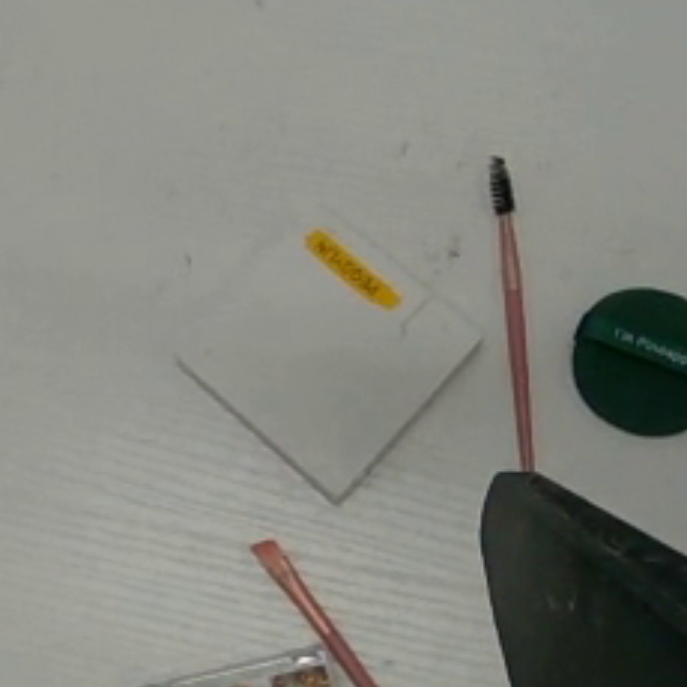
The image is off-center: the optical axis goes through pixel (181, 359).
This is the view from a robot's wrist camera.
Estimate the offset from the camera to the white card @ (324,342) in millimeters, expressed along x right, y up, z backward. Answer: 49, 6, -402
